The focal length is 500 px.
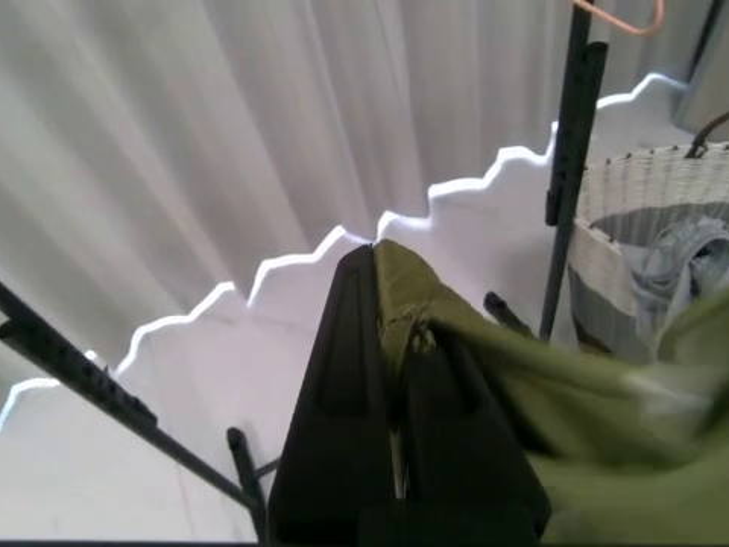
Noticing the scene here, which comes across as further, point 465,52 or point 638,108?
point 638,108

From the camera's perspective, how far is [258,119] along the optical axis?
114.3 centimetres

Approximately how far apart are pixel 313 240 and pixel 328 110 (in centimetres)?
40.8

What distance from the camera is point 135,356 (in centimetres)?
138.6

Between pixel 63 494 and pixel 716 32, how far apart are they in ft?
6.97

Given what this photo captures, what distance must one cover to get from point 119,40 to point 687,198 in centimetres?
112.9

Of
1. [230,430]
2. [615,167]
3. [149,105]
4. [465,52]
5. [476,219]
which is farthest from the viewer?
[476,219]

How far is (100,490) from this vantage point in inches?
45.01

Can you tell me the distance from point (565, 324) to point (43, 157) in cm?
120.7

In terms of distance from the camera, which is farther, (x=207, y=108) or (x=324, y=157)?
(x=324, y=157)

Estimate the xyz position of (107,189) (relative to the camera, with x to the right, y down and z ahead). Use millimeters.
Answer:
(-592, -195, 1088)

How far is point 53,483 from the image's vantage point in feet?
3.85

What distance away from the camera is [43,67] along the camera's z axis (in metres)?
0.88

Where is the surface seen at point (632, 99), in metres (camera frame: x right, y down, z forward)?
(0.909, -0.591, 1.695)

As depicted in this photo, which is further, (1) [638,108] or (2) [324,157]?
(1) [638,108]

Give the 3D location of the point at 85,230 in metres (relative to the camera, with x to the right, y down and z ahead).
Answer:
(-0.669, -0.105, 1.133)

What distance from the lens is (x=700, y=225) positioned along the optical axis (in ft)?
2.08

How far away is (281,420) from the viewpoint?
1.18 m

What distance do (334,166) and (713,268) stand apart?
90.5 centimetres

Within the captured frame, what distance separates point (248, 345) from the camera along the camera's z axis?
133.7 cm

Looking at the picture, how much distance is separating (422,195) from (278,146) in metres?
0.49

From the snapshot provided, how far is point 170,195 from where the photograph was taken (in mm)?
1162

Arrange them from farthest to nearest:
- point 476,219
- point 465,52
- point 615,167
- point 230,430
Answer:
point 476,219, point 465,52, point 230,430, point 615,167
